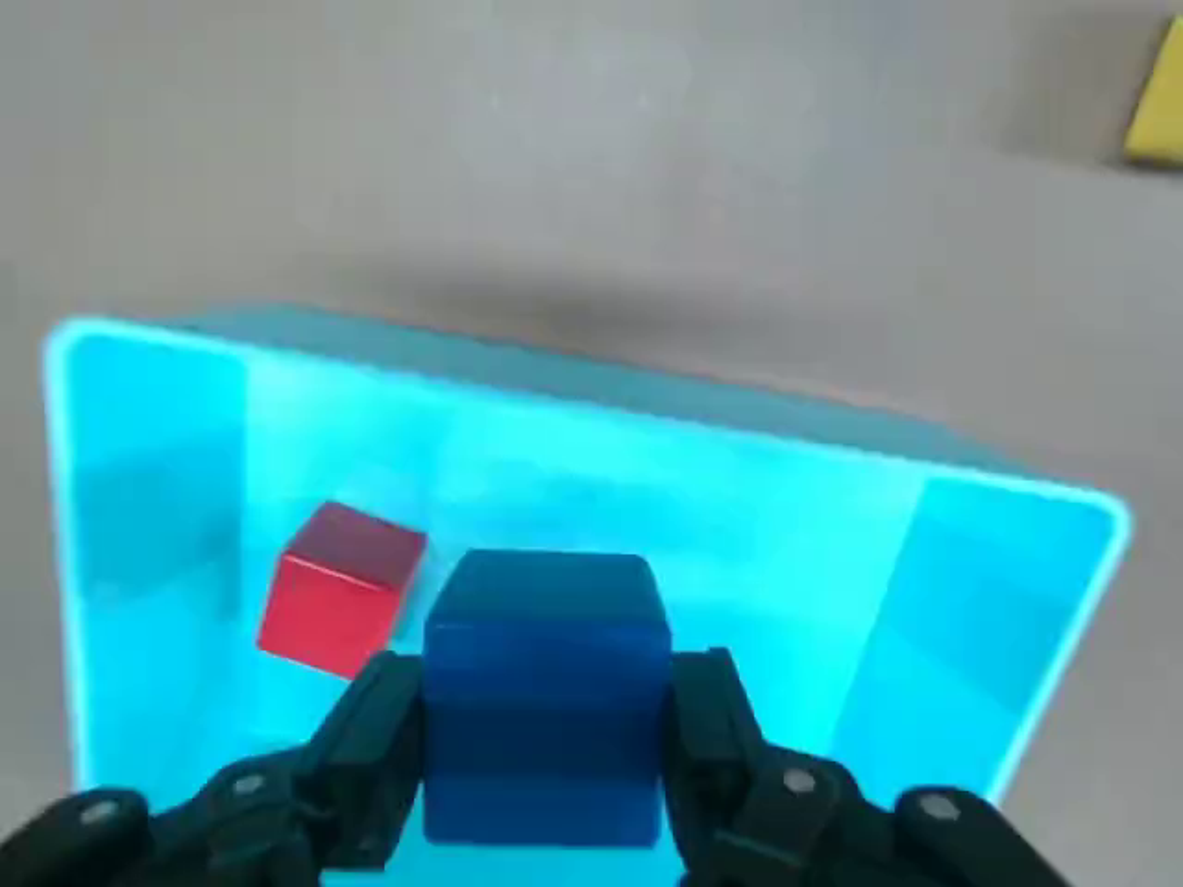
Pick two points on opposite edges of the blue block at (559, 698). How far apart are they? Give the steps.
Physical size ≈ 4.2 cm
Edges: (423, 696), (663, 701)
Size in the image = √((663 − 423)² + (701 − 696)²) = 240 px
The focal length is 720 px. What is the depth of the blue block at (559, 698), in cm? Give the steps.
Distance from the camera = focal length × physical size / size in the image = 720 × 4.2 / 240 = 12.6 cm
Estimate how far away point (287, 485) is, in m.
0.314
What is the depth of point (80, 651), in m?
0.226
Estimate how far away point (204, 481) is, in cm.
28.0
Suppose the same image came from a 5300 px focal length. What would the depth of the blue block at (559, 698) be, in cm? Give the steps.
Distance from the camera = focal length × physical size / size in the image = 5300 × 4.2 / 240 = 92.8 cm
